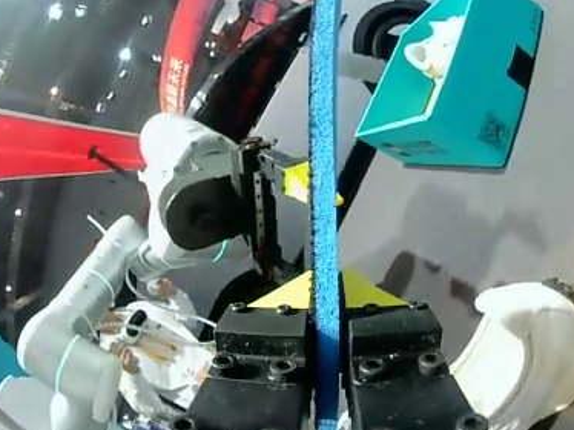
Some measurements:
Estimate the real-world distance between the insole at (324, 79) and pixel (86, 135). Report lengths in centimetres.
710.2cm
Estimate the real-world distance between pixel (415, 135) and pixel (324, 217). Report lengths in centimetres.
42.1cm
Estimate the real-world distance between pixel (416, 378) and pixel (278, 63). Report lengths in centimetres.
279.4cm
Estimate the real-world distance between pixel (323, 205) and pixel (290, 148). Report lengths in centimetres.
259.2cm
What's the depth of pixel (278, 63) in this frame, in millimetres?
2536mm
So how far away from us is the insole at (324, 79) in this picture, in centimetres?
7.8cm
